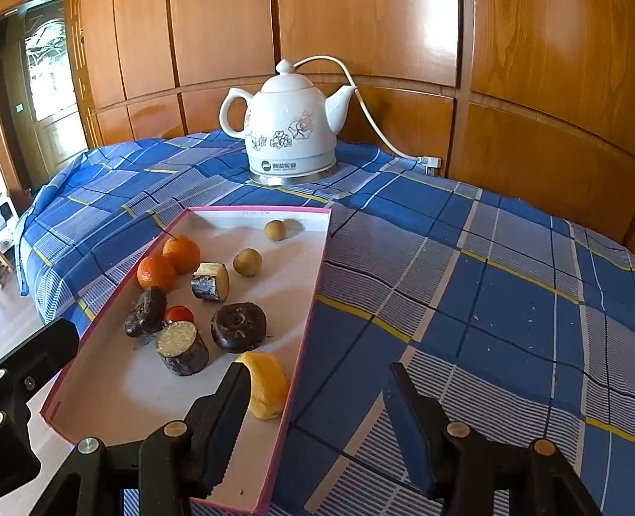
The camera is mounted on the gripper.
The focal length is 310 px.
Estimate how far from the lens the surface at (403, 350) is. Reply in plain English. From where the picture was taken, the surface at (403, 350) is about 22.8 cm away.
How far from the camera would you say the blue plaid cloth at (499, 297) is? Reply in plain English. Seen from the camera, the blue plaid cloth at (499, 297) lies at a depth of 27.5 cm.
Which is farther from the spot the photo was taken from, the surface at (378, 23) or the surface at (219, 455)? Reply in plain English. Between the surface at (378, 23) and the surface at (219, 455), the object deeper in the scene is the surface at (378, 23).
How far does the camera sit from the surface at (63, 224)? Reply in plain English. The surface at (63, 224) lies at roughly 45.9 cm from the camera.
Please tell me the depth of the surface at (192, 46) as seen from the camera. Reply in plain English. In camera coordinates, the surface at (192, 46) has a depth of 64.4 cm.
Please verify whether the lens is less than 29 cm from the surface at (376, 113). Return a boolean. False
